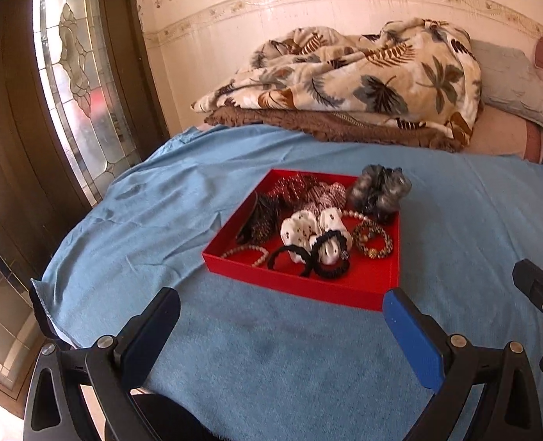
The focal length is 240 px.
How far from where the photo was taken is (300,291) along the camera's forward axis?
0.259 m

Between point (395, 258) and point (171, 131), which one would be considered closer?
point (395, 258)

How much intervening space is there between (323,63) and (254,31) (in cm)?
46.4

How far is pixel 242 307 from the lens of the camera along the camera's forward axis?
262mm

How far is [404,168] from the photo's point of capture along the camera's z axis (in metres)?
0.462

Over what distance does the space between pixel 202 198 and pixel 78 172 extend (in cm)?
72.7

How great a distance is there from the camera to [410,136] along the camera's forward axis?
54.1 centimetres

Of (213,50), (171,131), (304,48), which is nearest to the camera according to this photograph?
(304,48)

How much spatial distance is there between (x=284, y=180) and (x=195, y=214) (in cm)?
17.5

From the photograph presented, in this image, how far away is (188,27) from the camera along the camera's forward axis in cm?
82.9

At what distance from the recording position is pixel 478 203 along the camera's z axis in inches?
13.15

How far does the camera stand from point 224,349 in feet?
0.724

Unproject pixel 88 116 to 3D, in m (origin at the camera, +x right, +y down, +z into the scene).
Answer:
(-0.782, -0.437, 0.727)

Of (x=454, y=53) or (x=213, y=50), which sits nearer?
(x=454, y=53)

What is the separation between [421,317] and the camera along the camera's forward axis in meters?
0.076

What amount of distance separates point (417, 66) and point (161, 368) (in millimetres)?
779

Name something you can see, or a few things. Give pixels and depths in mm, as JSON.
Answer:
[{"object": "blue sheet", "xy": [284, 368], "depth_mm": 200}]

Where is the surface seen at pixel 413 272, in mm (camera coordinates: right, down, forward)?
(180, 67, 262)
